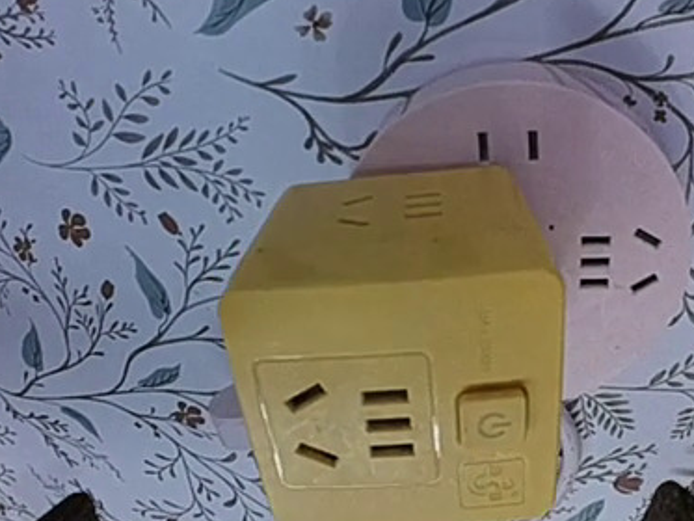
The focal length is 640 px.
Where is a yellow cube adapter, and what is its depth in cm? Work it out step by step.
Position in the image: (393, 304)
Endpoints: (233, 369), (561, 337)
Size in pixels = √((561 − 233)² + (369 − 337)²) = 330 px
True size ≈ 5.7 cm
Depth = focal length × true size / size in pixels = 640 × 5.7 / 330 = 11.1 cm
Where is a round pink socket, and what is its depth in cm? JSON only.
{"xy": [600, 187], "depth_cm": 15.6}
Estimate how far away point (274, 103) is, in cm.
20.0
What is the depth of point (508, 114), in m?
0.154
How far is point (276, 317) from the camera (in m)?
0.105
